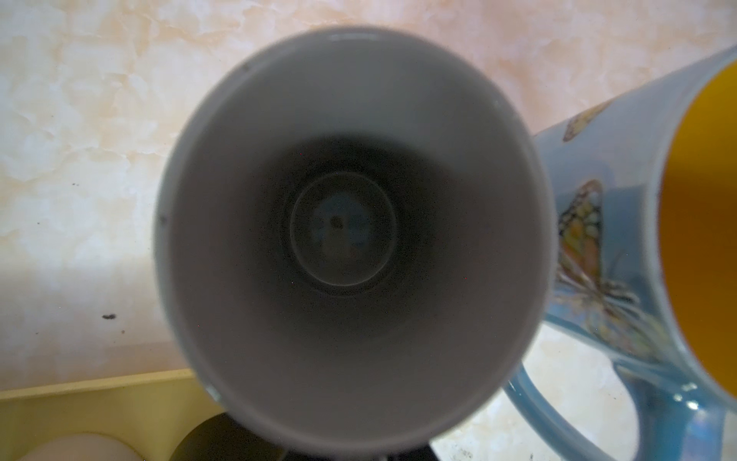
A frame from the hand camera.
Query: Which lies at a shorter distance from the camera: the spot at pixel [635, 153] or the spot at pixel [136, 61]? Tell me briefly.
Result: That's the spot at pixel [635, 153].
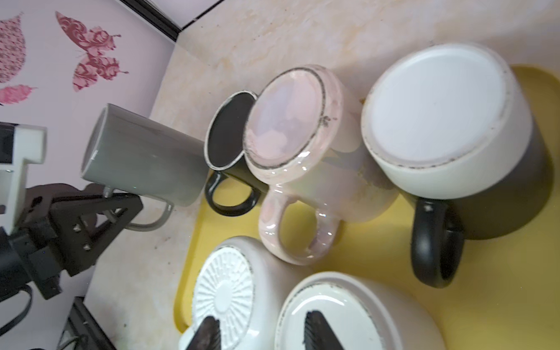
Query: Which lies at a shorter distance from the camera: the spot at pixel [442, 171] or the spot at pixel [488, 266]? Tell me briefly.
Result: That's the spot at pixel [442, 171].
